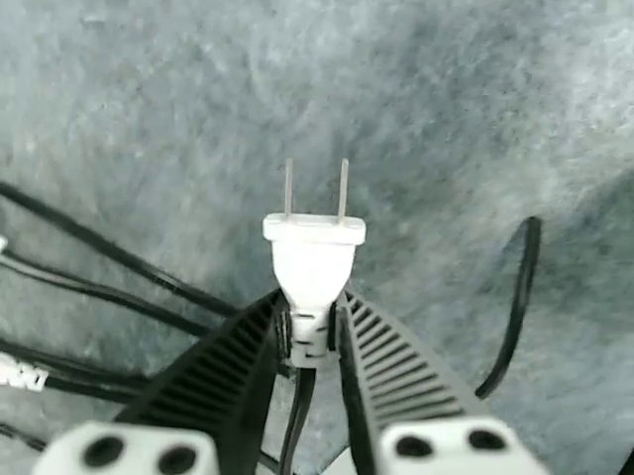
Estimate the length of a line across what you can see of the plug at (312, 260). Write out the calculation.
Actual span ~ 2.2 cm
Endpoints: (274, 270), (355, 251)
Span in the image = sqrt((355 - 274)**2 + (270 - 251)**2) = 83 px
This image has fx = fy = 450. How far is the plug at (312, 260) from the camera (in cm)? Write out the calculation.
Distance = focal length * actual span / span in the image = 450 * 2.2 / 83 = 11.9 cm
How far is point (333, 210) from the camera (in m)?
0.167
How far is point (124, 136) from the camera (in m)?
0.158
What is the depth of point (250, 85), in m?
0.149
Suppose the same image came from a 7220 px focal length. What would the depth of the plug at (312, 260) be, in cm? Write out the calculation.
Distance = focal length * actual span / span in the image = 7220 * 2.2 / 83 = 191.4 cm
